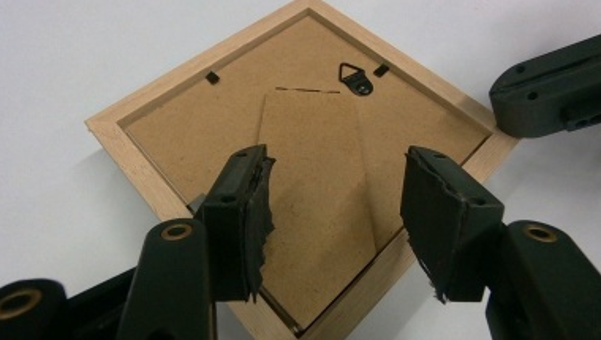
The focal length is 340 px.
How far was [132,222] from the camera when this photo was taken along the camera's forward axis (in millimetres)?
145

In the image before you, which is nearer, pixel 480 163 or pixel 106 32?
pixel 480 163

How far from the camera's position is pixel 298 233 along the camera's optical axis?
10.9 cm

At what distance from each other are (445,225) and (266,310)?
0.188 feet

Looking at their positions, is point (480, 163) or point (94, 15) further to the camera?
point (94, 15)

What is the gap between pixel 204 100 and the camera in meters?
0.14

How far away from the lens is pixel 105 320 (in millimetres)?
62

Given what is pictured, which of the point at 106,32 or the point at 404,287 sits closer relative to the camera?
the point at 404,287

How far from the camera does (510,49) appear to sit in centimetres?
19.6

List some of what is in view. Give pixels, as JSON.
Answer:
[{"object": "little black hanger", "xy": [356, 78]}]

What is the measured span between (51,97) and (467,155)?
20.1 cm

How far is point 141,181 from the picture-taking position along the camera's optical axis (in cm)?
11.9

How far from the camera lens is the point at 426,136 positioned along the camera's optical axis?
0.13m

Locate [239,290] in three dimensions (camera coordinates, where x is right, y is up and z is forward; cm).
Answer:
(-1.3, -2.6, 7.4)

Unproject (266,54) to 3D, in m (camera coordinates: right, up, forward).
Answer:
(-0.015, 0.052, 0.155)

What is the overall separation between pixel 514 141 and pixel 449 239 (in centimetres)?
8.4

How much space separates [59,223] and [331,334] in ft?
0.40

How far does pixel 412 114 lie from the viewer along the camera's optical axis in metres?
0.14
